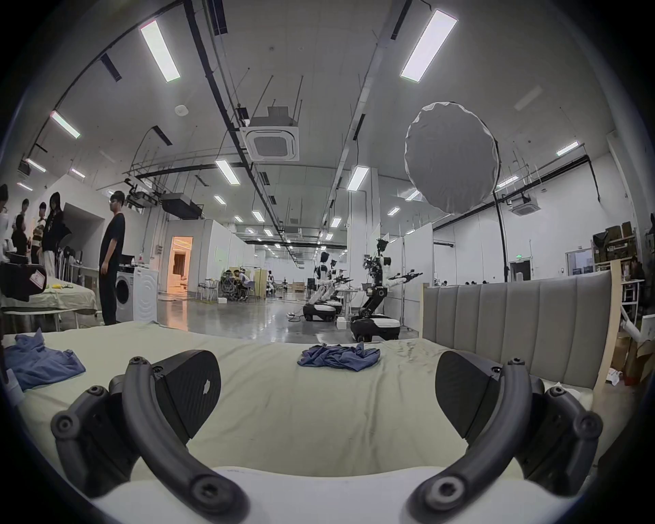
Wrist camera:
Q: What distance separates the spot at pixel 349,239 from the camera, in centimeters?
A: 672.7 cm
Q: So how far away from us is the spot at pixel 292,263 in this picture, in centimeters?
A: 802.1 cm
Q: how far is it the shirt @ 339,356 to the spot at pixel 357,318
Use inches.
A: 82.9 in
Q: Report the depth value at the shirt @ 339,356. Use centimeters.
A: 75.9 cm
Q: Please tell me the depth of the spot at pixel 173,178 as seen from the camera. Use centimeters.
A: 569.0 cm
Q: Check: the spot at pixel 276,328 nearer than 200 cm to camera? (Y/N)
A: N
